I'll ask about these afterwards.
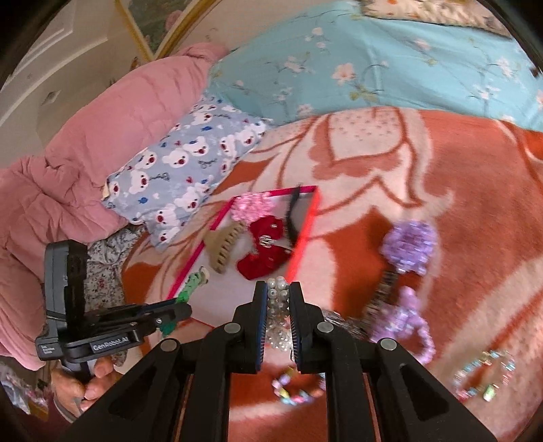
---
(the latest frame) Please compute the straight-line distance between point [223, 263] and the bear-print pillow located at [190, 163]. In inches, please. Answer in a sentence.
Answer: A string stretched from point [223, 263] to the bear-print pillow located at [190, 163] would measure 13.5 inches.
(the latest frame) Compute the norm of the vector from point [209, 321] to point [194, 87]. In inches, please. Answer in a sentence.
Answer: The actual distance between point [209, 321] and point [194, 87] is close to 31.2 inches.
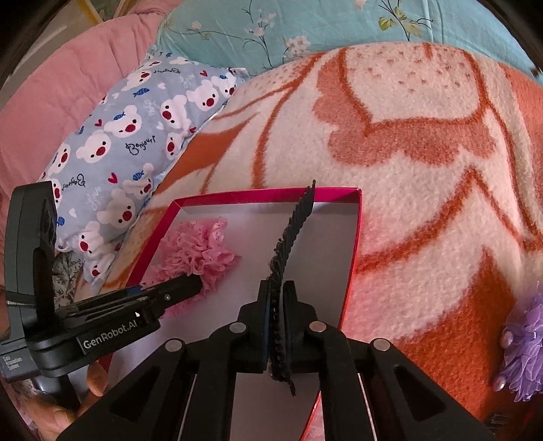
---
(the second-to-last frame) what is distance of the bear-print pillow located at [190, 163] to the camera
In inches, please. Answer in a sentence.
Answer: The bear-print pillow located at [190, 163] lies at roughly 20.9 inches from the camera.
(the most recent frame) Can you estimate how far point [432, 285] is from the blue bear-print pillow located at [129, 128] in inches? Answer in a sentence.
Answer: Measured point to point, the blue bear-print pillow located at [129, 128] and point [432, 285] are 17.5 inches apart.
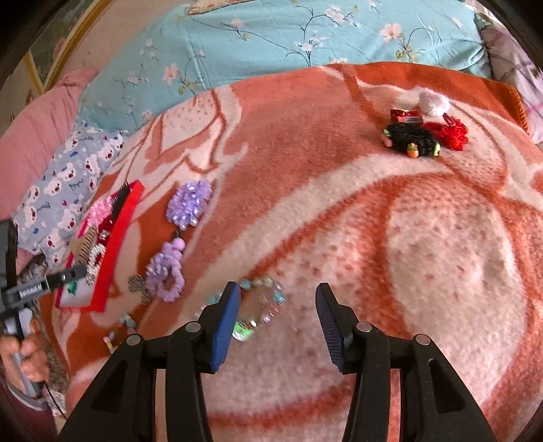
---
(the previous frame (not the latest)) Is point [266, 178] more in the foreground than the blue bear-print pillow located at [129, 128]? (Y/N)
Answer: Y
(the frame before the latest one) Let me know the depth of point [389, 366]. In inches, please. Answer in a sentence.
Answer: Point [389, 366] has a depth from the camera of 2.1 inches.
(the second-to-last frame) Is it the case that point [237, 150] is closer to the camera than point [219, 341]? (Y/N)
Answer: N
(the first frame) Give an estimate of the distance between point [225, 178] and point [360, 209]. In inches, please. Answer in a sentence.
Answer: The straight-line distance between point [225, 178] and point [360, 209] is 17.8 inches.
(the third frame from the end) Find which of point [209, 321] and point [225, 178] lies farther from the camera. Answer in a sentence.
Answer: Ranking point [209, 321] and point [225, 178] by depth, the farther comes out as point [225, 178].
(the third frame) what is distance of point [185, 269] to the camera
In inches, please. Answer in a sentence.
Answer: The distance from the camera to point [185, 269] is 8.3 inches.
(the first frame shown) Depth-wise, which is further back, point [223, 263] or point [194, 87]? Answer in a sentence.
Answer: Seen from the camera, of point [223, 263] and point [194, 87] the further one is point [194, 87].
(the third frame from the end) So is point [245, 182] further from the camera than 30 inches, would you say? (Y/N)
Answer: N
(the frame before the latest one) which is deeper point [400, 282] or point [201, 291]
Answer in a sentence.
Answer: Ranking point [400, 282] and point [201, 291] by depth, the farther comes out as point [201, 291].
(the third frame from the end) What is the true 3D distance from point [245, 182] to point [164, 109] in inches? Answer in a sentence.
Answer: Measured point to point, point [245, 182] and point [164, 109] are 16.1 inches apart.
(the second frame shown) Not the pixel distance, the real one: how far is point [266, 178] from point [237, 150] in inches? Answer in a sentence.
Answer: A straight line from point [266, 178] to point [237, 150] would be 3.7 inches long.
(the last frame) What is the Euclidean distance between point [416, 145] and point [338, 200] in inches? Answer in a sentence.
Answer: The Euclidean distance from point [416, 145] to point [338, 200] measures 4.5 inches.
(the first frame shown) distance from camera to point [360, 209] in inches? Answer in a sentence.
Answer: Looking through the camera, point [360, 209] is about 12.9 inches away.
